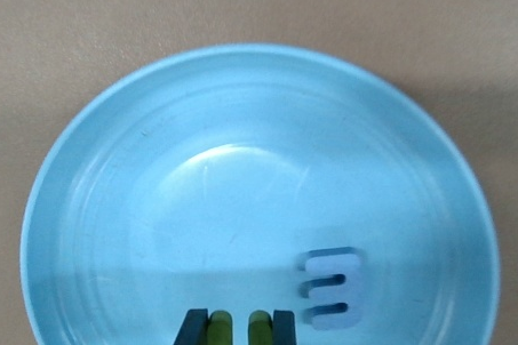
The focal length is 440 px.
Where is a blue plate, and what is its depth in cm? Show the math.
Pixel: (225, 162)
Endpoints: (29, 200), (494, 236)
Apparent size = sqrt((494 - 29)^2 + (236 - 200)^2) = 466 px
Actual size ≈ 18.7 cm
Distance from the camera = focal length * actual size / apparent size = 440 * 18.7 / 466 = 17.7 cm
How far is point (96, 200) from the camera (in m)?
0.199
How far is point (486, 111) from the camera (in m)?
0.188
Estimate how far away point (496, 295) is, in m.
0.174
